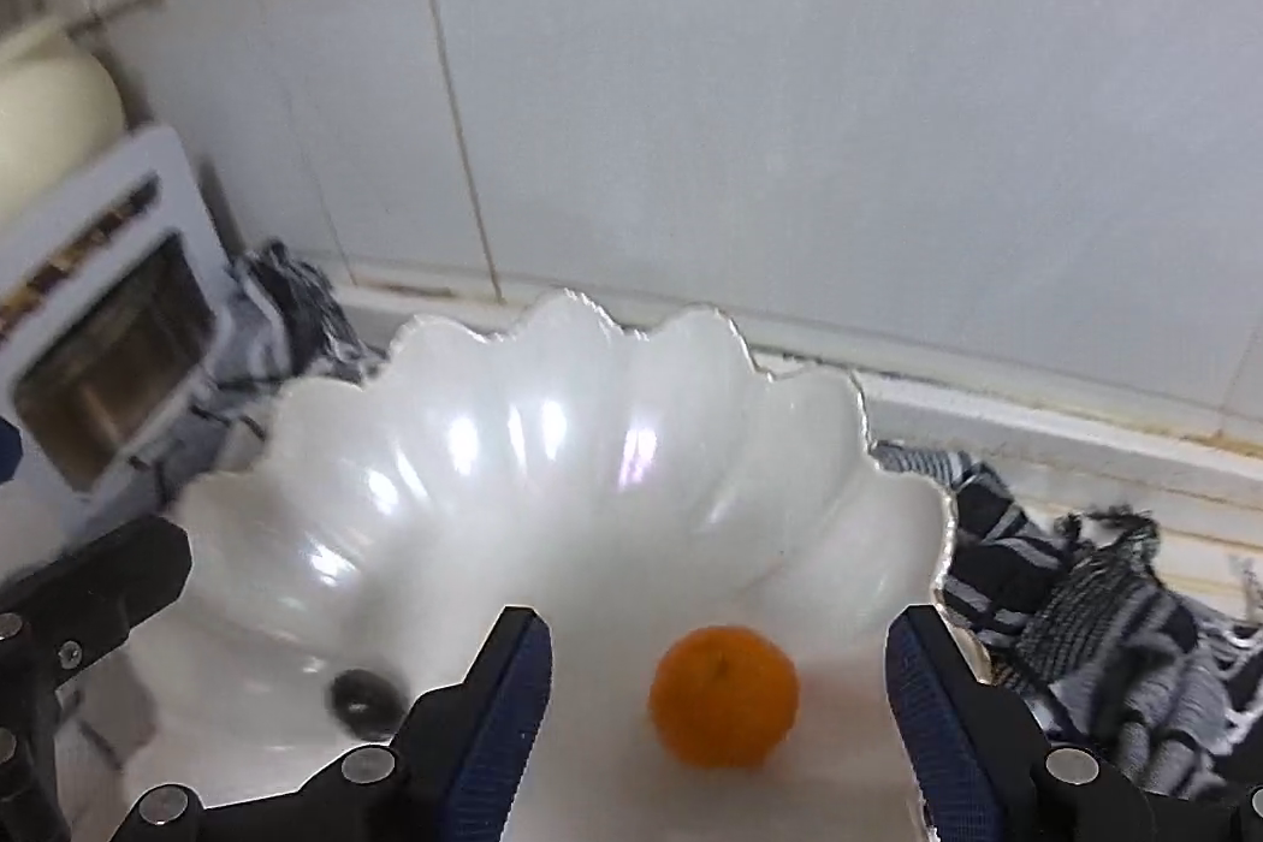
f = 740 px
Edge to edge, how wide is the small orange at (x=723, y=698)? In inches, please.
1.8 in
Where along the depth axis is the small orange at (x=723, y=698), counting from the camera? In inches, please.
8.3 in
